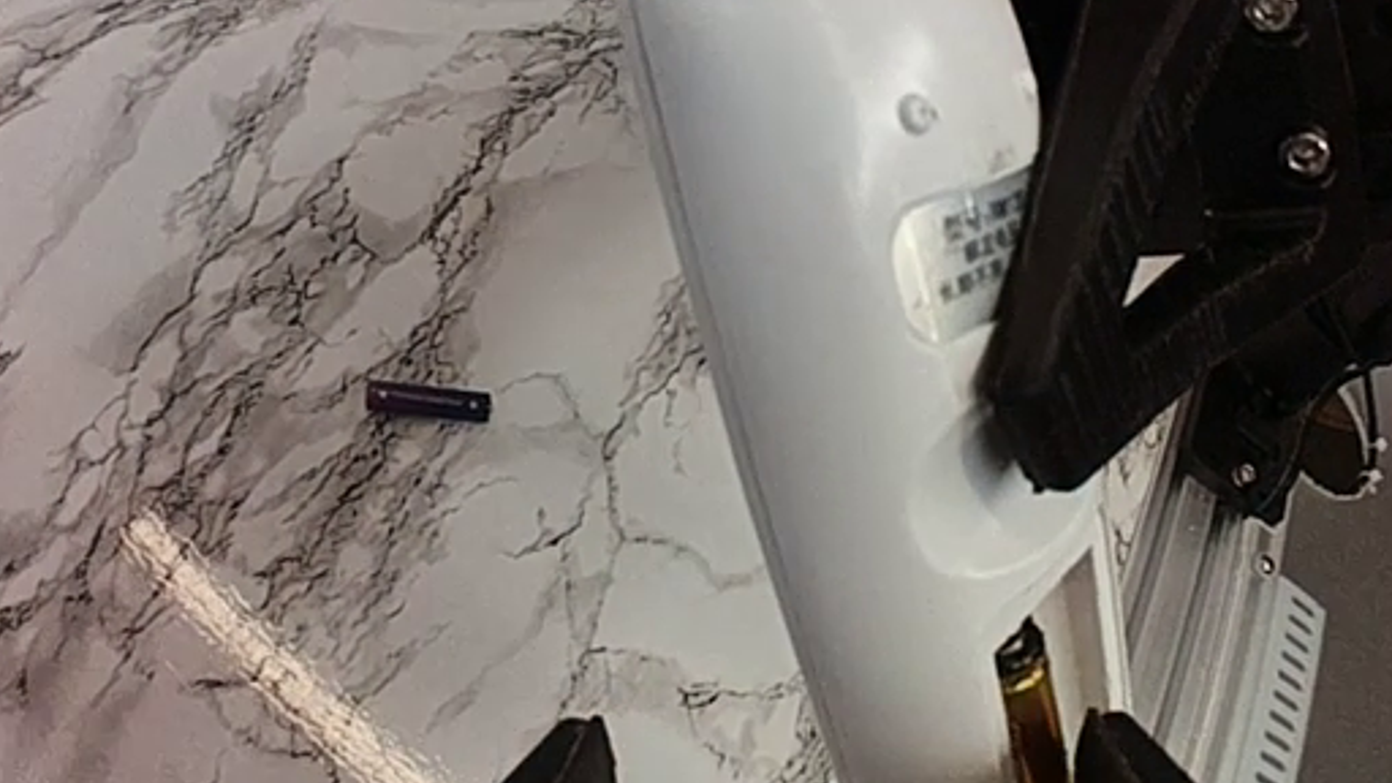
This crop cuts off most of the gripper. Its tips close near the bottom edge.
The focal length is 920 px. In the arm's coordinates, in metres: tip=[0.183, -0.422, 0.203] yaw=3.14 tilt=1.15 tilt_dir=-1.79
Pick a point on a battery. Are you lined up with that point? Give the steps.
Battery: pixel (1020, 662)
Spot straight below the gripper: (844, 765)
Error right in the picture ≈ 0.014 m
Error up in the picture ≈ 0.009 m
Picture right, in the arm's axes = (cos(yaw), sin(yaw)) = (cos(3.14), sin(3.14)) = (-1.000, 0.002)
Picture up, in the arm's axes = (-sin(yaw), cos(yaw)) = (-0.002, -1.000)
Move = error right × picture right + error up × picture up = 0.014 × (-1.000, 0.002) + 0.009 × (-0.002, -1.000) = (-0.014, -0.009) m
New position = tip + move = (0.183, -0.422) + (-0.014, -0.009) = (0.169, -0.431) m
Distance to move = √((-0.014)² + (-0.009)²) = 0.017 m
Lined up (within 0.02 m)? 0.017 < 0.02, so yes
